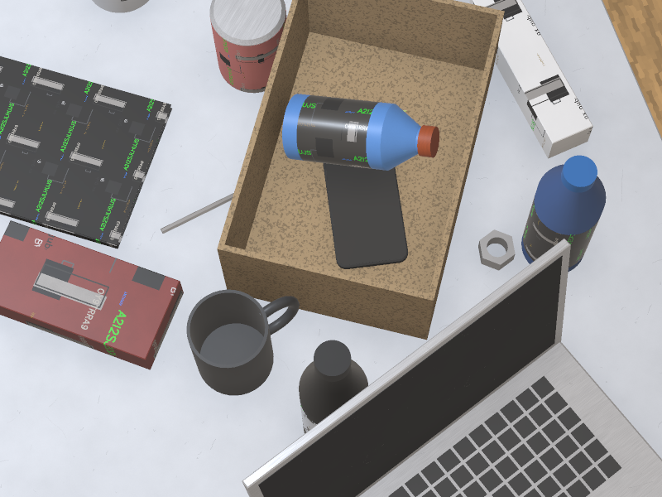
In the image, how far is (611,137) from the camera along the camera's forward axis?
1.497 meters

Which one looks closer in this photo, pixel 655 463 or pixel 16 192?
pixel 655 463

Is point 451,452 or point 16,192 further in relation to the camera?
point 16,192

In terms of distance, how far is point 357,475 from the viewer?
1.312 meters

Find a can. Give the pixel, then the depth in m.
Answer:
(247, 40), 1.418 m

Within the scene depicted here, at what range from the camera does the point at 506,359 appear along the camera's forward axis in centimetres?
134.3

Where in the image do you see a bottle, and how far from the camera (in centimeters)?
(353,132), 141.0 centimeters

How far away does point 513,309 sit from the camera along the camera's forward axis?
125.5 centimetres

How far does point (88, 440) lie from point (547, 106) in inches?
21.74

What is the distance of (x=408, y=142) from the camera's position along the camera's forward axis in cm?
140.9

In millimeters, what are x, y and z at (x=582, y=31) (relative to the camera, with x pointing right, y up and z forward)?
(262, 226, 1540)

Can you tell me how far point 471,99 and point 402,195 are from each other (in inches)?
5.03

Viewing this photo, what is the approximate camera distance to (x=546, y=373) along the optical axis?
4.594ft

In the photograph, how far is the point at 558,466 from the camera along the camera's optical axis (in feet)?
4.491

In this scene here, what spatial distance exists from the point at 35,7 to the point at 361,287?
49.9cm

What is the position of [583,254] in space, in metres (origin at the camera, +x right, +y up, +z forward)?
(0.245, -0.006, 1.434)

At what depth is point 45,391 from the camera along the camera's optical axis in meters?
1.413

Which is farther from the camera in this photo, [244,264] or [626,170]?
[626,170]

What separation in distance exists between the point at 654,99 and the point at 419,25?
3.725ft
